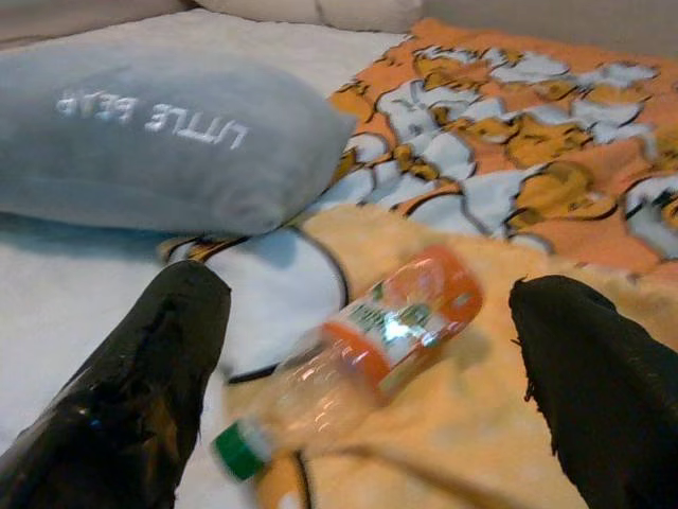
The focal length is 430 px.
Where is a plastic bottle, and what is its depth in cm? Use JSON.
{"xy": [356, 368], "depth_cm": 23.8}
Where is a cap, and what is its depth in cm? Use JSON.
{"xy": [241, 460], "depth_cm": 23.1}
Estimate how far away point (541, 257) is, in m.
0.323
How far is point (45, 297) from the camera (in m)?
0.359
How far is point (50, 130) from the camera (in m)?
0.320
